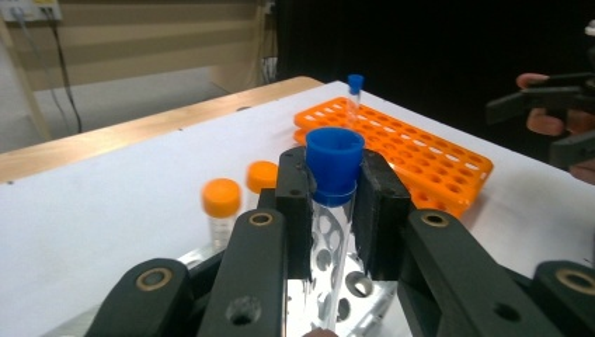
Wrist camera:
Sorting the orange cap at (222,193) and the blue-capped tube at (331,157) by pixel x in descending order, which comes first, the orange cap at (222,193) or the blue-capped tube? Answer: the blue-capped tube
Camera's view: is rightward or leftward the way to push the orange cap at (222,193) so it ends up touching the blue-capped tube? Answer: rightward
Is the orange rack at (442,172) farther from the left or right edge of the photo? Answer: left
